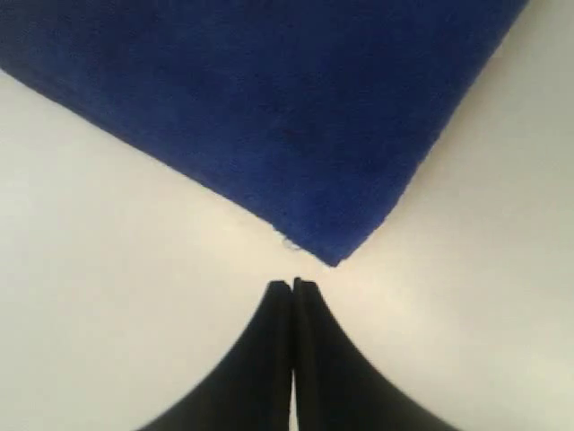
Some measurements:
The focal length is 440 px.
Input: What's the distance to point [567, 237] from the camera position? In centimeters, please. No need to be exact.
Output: 15
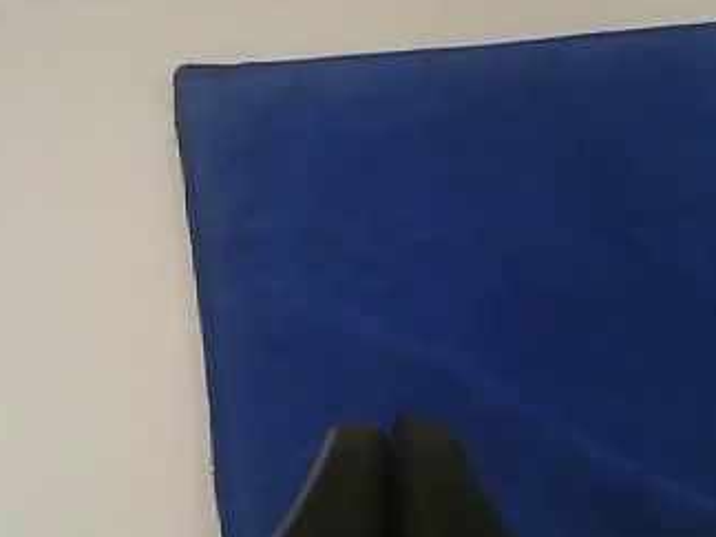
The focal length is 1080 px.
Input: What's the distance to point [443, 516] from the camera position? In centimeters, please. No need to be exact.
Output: 10
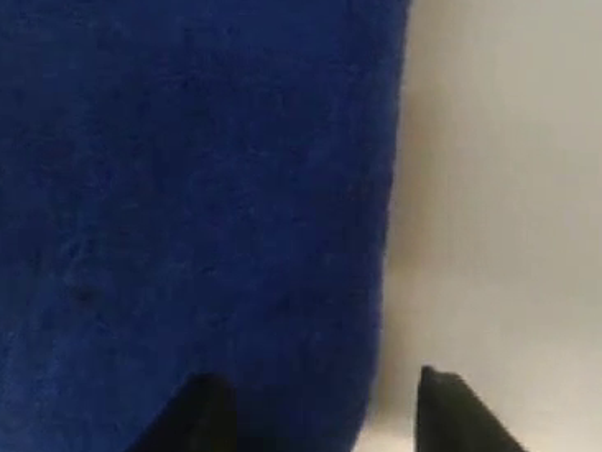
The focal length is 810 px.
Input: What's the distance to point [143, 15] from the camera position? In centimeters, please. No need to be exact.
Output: 12
